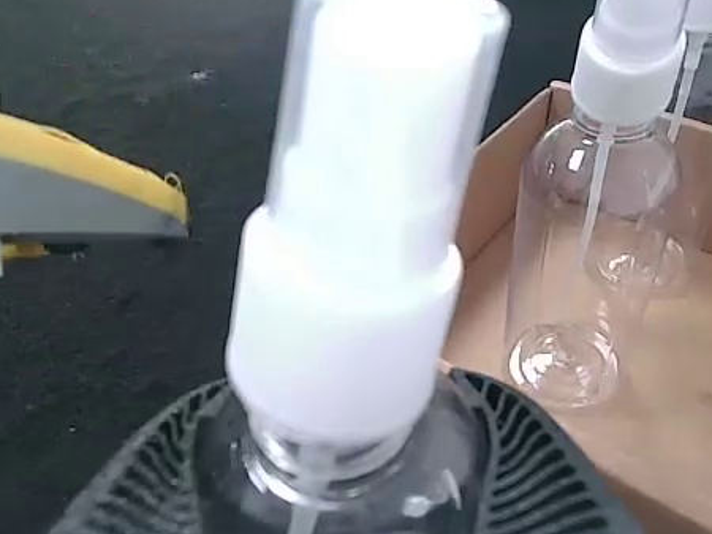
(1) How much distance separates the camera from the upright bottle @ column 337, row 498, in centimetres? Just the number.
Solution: 9.5
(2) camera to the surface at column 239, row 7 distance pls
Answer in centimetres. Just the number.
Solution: 44.2
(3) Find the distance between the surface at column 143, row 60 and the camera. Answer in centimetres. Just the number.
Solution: 40.6
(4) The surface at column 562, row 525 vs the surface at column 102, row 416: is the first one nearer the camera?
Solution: Yes
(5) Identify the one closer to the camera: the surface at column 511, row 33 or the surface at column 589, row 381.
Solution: surface at column 589, row 381
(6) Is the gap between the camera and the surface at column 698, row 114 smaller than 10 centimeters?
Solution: No
